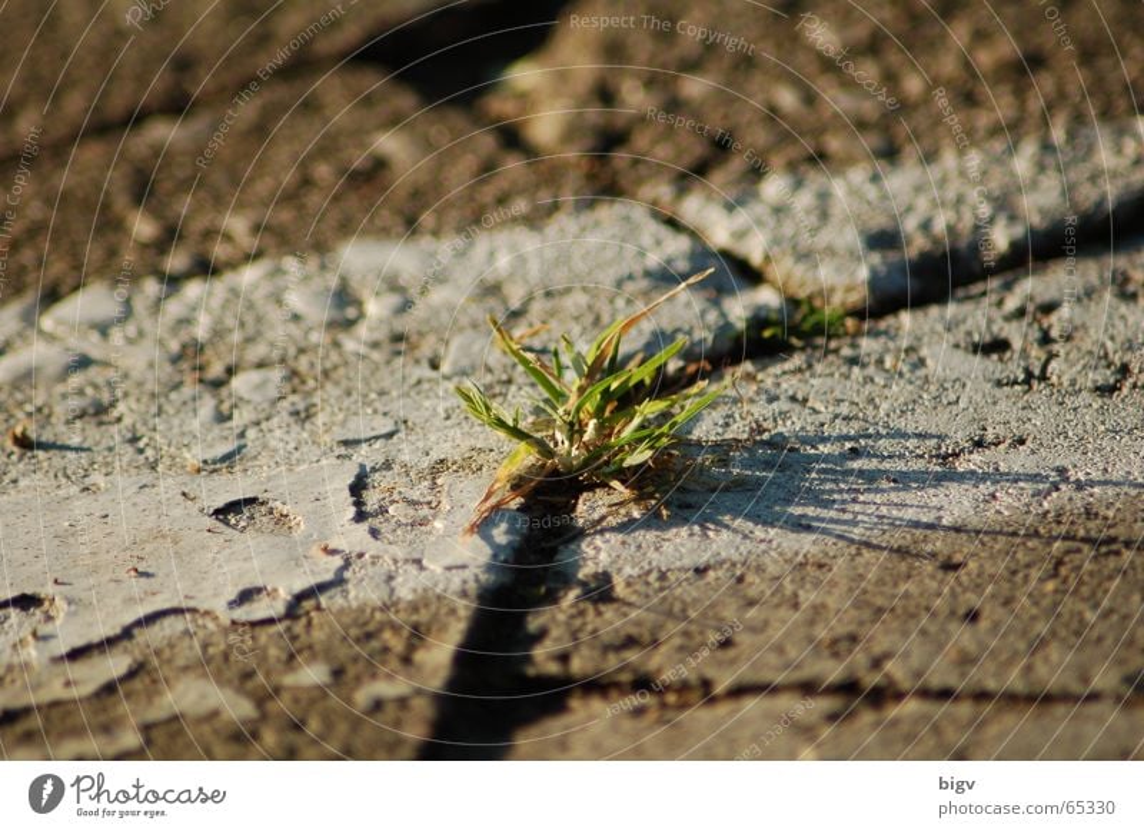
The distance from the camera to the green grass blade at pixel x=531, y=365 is 38.6 centimetres.
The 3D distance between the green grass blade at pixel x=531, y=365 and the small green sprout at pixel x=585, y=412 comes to 1.6 centimetres.
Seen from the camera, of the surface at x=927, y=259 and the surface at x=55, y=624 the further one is the surface at x=927, y=259.
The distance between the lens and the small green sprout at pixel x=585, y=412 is 38.5 centimetres.
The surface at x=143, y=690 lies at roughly 33.9 centimetres from the camera.
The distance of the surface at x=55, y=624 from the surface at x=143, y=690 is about 2.9 centimetres.
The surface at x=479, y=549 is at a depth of 36.6 centimetres.
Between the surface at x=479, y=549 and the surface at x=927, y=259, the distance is 16.9 centimetres.
